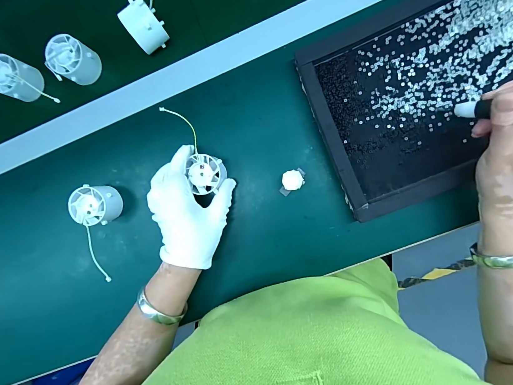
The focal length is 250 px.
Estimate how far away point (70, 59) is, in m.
0.32
